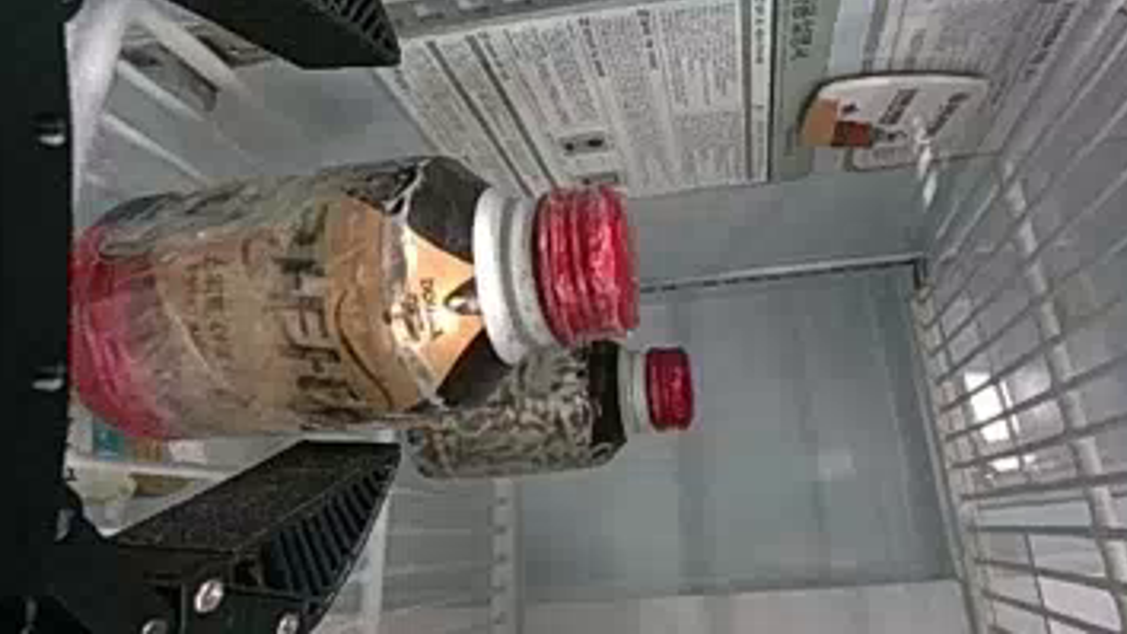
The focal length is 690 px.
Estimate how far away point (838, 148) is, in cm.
30.8
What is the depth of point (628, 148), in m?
0.303
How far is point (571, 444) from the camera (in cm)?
29.7
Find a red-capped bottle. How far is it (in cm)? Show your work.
Position in the image: (596, 396)
Edges: (410, 439), (691, 386)
Size in pixels = sqrt((691 - 410)**2 + (439 - 386)**2) = 286 px
Physical size ~ 12.6 cm
Depth = focal length * physical size / size in pixels = 690 * 12.6 / 286 = 30.4 cm
